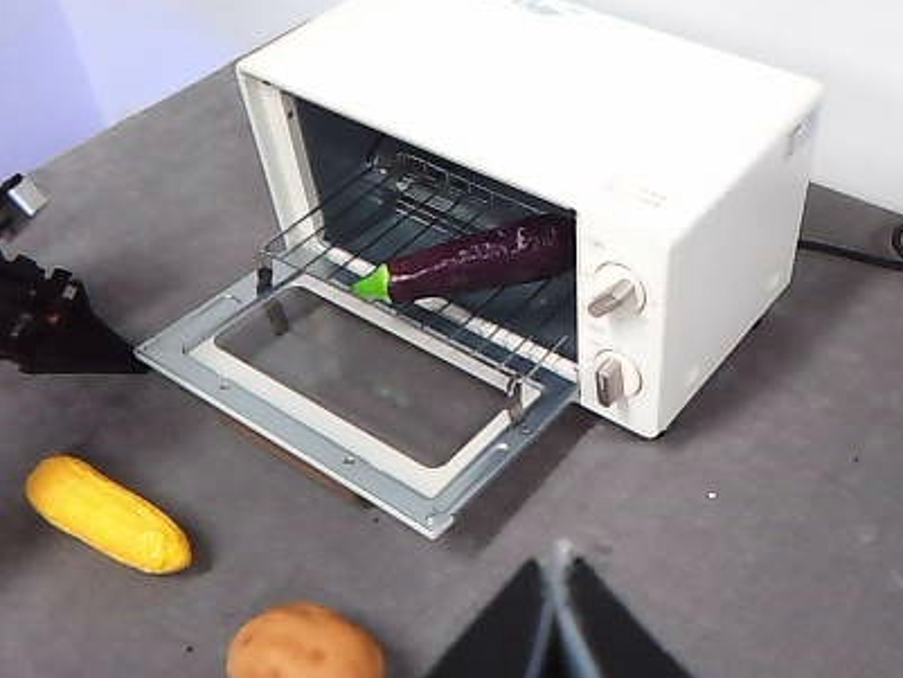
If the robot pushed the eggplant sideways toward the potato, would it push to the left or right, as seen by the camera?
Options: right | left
left
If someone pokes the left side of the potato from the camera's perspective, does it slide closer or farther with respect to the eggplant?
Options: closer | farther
closer
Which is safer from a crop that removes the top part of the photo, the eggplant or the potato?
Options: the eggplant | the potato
the potato
